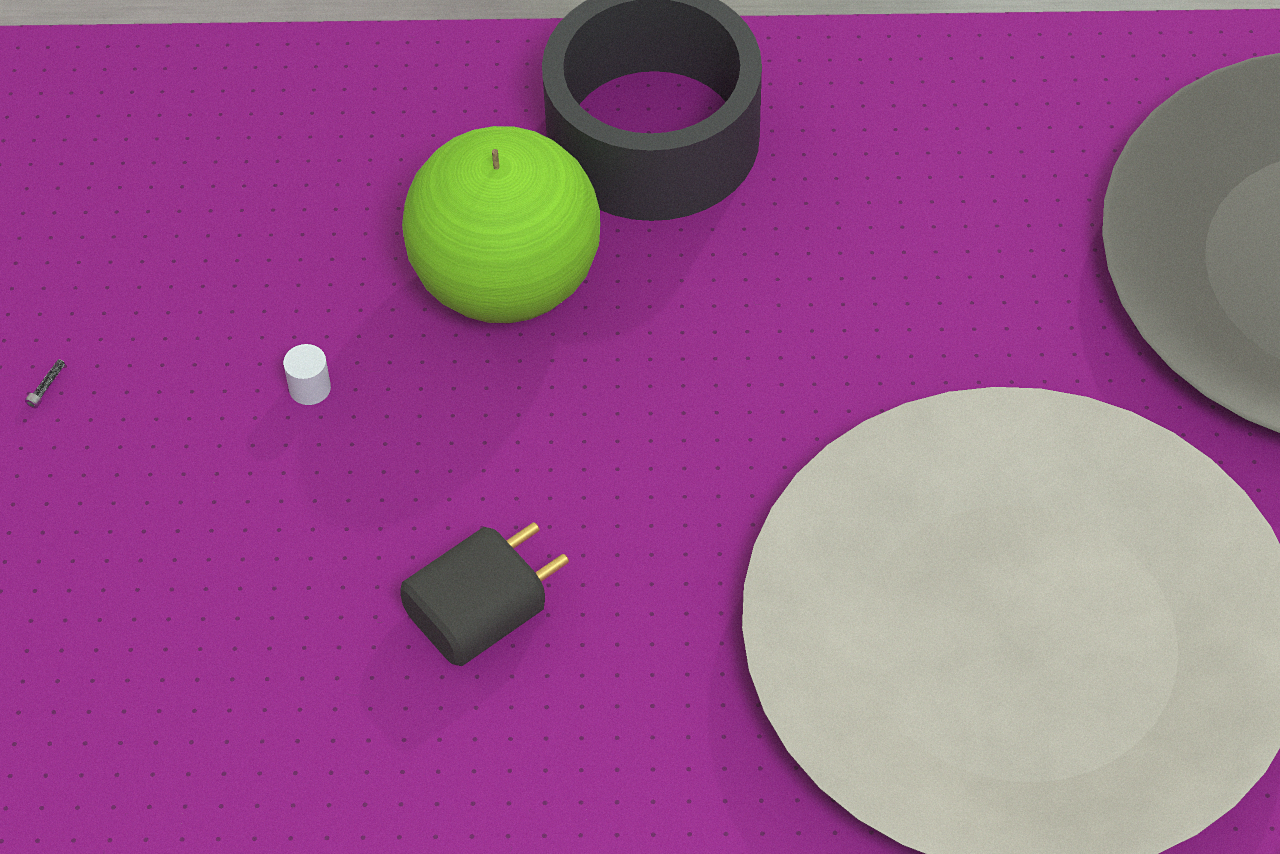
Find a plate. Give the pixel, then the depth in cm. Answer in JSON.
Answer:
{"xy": [1019, 627], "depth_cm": 110.7}

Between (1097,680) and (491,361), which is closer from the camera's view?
(1097,680)

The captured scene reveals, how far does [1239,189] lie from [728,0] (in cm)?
122.3

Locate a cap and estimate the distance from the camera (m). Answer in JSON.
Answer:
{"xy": [307, 374], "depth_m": 1.161}

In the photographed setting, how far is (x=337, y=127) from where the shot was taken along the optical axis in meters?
1.259

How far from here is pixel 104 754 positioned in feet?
3.566

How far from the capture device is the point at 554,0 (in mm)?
2410

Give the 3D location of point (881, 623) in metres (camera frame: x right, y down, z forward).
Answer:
(0.095, 0.077, 1.109)

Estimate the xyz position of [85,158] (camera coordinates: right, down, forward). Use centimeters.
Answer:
(-24.5, -11.9, 125.1)

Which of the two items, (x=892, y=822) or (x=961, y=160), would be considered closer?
(x=892, y=822)

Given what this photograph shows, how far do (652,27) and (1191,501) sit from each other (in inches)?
12.69

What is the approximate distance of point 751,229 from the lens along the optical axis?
4.014ft

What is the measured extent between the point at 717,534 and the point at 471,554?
103 millimetres

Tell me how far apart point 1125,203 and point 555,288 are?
0.817 feet

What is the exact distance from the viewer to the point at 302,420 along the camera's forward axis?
1.172 metres

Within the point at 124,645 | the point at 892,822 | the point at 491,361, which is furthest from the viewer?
the point at 491,361

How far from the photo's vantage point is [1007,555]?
112.5 cm

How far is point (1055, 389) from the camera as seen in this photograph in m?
1.174

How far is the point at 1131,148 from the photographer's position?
1219 millimetres
